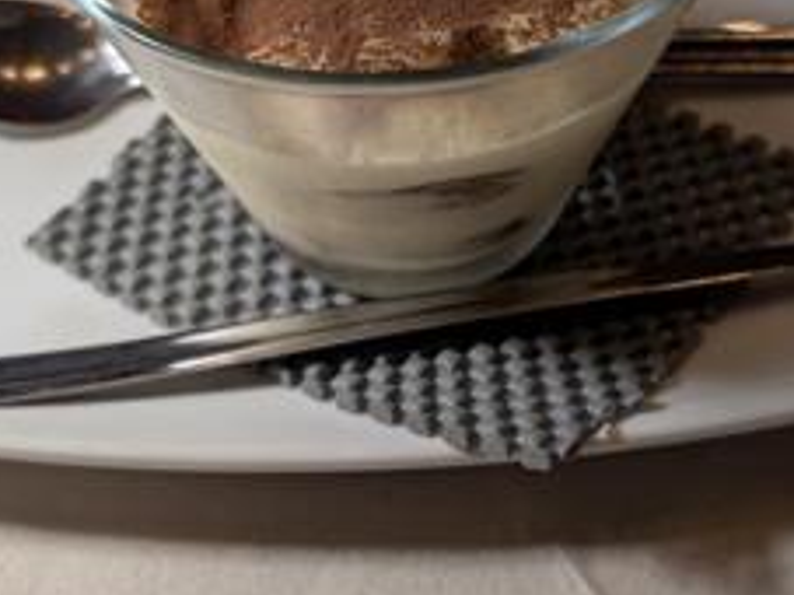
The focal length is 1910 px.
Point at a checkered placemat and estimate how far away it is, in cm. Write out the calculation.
Position in the image: (456, 376)
Edge pixels: (43, 257), (792, 222)
Size in pixels = sqrt((792 - 43)**2 + (257 - 222)**2) = 750 px
Actual size ~ 11.5 cm
Depth = focal length * actual size / size in pixels = 1910 * 11.5 / 750 = 29.3 cm
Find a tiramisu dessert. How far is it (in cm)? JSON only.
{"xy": [407, 15], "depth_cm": 28.6}
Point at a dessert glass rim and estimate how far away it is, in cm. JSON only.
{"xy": [459, 71], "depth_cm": 25.0}
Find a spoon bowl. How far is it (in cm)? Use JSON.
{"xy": [15, 61], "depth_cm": 33.1}
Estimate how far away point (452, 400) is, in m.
0.267
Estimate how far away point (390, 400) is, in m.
0.266
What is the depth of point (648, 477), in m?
0.270
